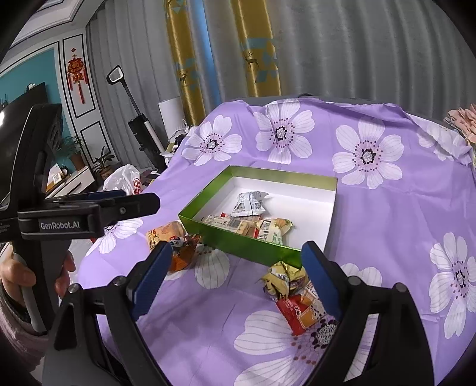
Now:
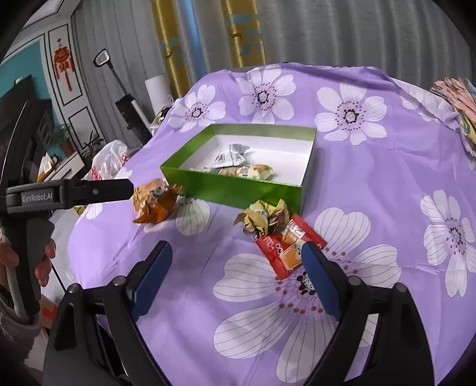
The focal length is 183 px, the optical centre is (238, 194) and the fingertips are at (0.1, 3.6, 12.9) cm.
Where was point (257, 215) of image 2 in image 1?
[280, 281]
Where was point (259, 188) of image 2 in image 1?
[280, 250]
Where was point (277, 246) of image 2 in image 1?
[296, 308]
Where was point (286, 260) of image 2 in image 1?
[303, 320]
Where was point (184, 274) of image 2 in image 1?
[206, 327]
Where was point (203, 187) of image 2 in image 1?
[223, 240]
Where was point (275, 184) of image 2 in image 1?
[296, 249]
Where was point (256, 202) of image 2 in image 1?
[277, 264]
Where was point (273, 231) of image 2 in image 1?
[293, 293]
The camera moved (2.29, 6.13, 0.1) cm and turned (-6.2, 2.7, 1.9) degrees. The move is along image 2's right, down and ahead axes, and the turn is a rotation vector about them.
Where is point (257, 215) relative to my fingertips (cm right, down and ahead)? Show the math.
Same point in image 1: (280, 281)
Lens distortion: too large to triangulate
Depth by eye ≈ 22.4 cm
Right of the camera = (x - centre x) × depth / focal length = (257 - 238) × 22.4 / 183 = 2.3 cm
Down from the camera = (y - centre y) × depth / focal length = (215 - 194) × 22.4 / 183 = 2.6 cm
Offset = (right, down, depth) - fingertips = (2.3, 2.6, 22.4) - (0.1, 3.6, 12.9) = (2.2, -1.0, 9.5) cm
If I closed now, would that point be between the fingertips? no
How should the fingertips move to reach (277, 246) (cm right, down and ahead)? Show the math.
Same point in image 1: (296, 308)
Lens distortion: too large to triangulate
Depth by eye ≈ 21.4 cm
Right of the camera ≈ 4.7 cm
Down from the camera ≈ 6.4 cm
Offset = (right, down, depth) - fingertips = (4.7, 6.4, 21.4) - (0.1, 3.6, 12.9) = (4.6, 2.8, 8.5) cm
If I closed now, would that point be between the fingertips? no
